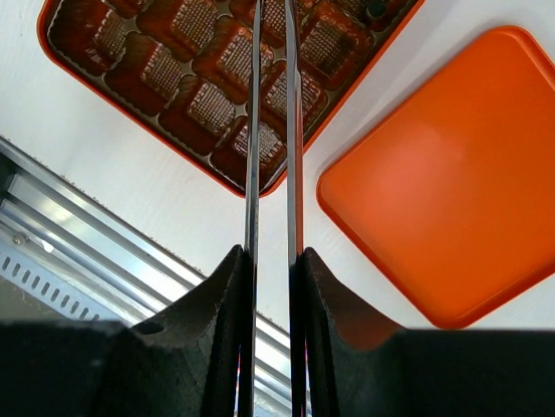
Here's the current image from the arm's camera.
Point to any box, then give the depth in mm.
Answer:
column 155, row 63, 280 mm
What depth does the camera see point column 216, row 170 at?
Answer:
269 mm
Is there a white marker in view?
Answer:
no
